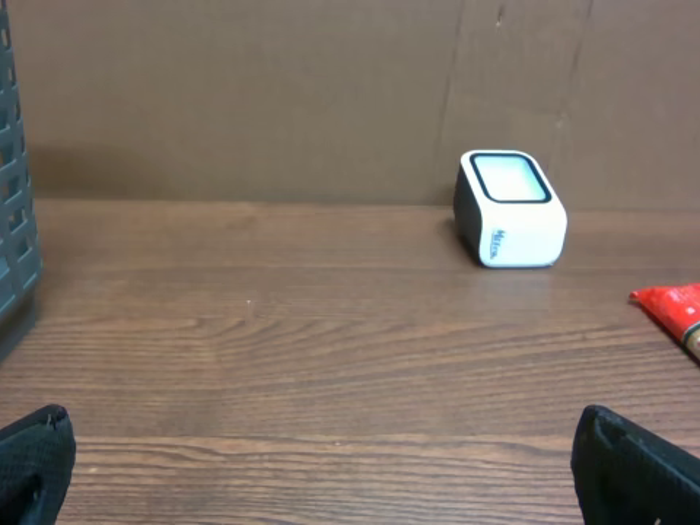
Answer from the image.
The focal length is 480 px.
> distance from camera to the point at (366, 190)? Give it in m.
0.635 m
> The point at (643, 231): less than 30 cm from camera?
nope
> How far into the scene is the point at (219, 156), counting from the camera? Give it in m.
0.603 m
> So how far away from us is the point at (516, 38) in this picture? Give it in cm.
55.1 cm
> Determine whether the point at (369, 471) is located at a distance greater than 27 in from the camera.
nope
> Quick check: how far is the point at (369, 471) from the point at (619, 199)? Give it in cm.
55.6 cm
